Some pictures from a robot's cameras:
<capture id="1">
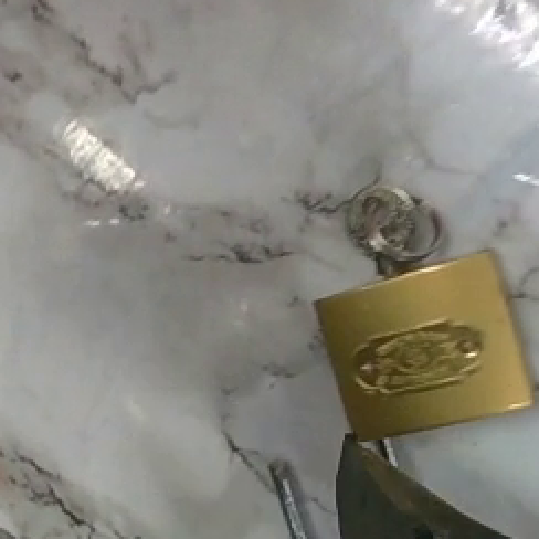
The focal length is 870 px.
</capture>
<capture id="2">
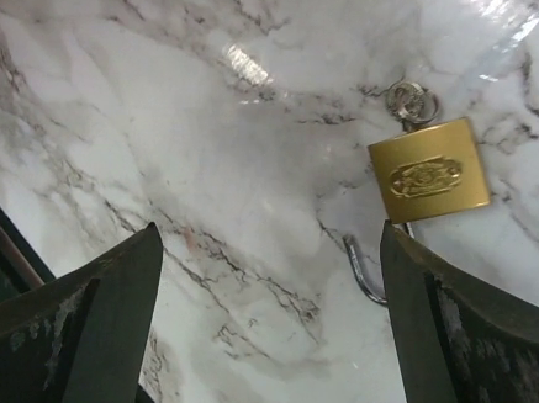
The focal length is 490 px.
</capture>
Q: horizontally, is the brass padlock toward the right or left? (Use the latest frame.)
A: Right
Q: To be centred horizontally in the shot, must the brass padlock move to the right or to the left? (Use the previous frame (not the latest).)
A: Left
